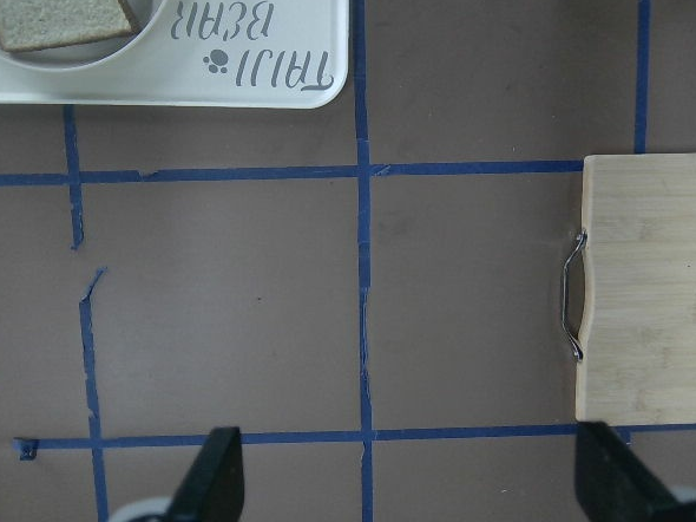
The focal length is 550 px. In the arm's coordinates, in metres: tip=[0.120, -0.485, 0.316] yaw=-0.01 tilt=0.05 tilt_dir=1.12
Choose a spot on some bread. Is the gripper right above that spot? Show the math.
Bread: pixel (50, 2)
Going straight down, the gripper lands at: (372, 279)
Gap right in the image ≈ -0.242 m
Gap up in the image ≈ 0.224 m
Image right, in the arm's axes = (cos(yaw), sin(yaw)) = (cos(-0.01), sin(-0.01)) = (1.000, -0.010)
Image up, in the arm's axes = (-sin(yaw), cos(yaw)) = (0.010, 1.000)
Move = gap right × image right + gap up × image up = -0.242 × (1.000, -0.010) + 0.224 × (0.010, 1.000) = (-0.240, 0.226) m
New position = tip + move = (0.120, -0.485) + (-0.240, 0.226) = (-0.120, -0.259) m
Length of the move = √((-0.240)² + 0.226²) = 0.330 m
Lined up (within 0.02 m)? 0.330 ≥ 0.02, so no
